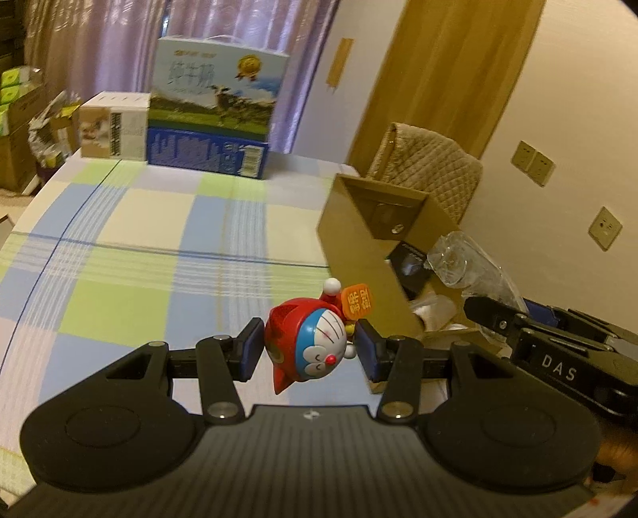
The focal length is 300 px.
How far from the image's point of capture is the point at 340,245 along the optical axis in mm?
465

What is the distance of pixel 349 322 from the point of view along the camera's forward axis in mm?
156

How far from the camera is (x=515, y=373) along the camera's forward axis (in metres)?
0.067

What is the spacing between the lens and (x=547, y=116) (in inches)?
25.66

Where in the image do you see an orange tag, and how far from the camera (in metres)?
[357, 301], 0.161 metres

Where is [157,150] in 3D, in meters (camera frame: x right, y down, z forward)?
(-0.345, -0.231, 0.579)

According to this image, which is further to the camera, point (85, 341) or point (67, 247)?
point (67, 247)

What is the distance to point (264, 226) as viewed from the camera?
1.817 ft

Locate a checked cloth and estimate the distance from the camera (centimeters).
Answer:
(131, 247), 41.3 centimeters

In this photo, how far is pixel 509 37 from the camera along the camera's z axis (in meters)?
0.633

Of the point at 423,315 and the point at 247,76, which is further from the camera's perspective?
the point at 247,76

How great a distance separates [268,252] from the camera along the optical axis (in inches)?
19.78

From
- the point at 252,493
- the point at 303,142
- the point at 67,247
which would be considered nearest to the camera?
the point at 252,493

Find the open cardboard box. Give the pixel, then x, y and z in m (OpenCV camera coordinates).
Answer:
(359,254), at (0.065, 0.003, 0.401)

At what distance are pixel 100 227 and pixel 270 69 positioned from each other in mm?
440

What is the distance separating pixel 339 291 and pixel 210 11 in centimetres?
162.7

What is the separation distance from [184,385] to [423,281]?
39.8 centimetres

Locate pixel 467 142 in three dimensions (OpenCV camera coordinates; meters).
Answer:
(0.562, -0.396, 0.911)

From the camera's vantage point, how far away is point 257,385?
12.44 inches

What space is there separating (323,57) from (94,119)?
3.819 ft
